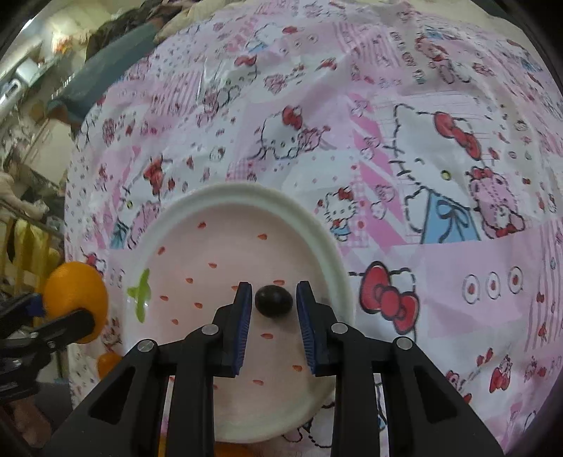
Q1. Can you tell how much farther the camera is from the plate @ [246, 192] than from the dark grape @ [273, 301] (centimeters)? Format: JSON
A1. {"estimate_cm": 2.9}

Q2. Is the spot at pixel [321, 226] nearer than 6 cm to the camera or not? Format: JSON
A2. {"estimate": false}

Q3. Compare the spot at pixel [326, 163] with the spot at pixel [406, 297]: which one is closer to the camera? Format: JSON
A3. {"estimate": "spot at pixel [406, 297]"}

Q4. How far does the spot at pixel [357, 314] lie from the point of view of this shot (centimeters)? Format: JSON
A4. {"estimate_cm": 11.8}

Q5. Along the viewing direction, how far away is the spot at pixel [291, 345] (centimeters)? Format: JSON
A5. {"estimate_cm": 13.2}

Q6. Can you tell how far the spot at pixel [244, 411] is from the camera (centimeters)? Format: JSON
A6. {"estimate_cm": 11.3}

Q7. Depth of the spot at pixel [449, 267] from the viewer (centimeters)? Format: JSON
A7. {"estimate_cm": 10.4}

